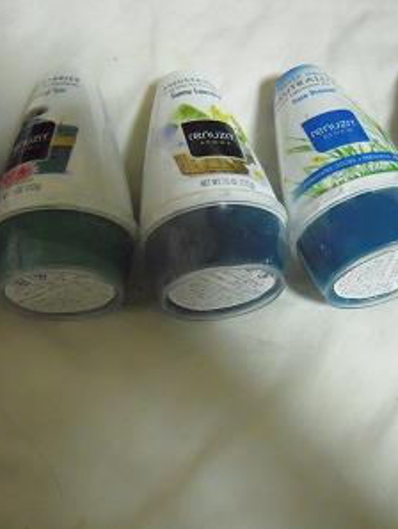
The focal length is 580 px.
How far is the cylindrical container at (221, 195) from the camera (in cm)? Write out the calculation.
Endpoints: (201, 75), (201, 319)
Actual span ≈ 13.3 cm
Apparent span = 319 - 75 = 244 px
Distance from the camera = focal length × actual span / apparent span = 580 × 13.3 / 244 = 31.6 cm
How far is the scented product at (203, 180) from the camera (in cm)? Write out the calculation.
Endpoints: (201, 75), (201, 319)
Actual span ≈ 13.3 cm
Apparent span = 319 - 75 = 244 px
Distance from the camera = focal length × actual span / apparent span = 580 × 13.3 / 244 = 31.6 cm
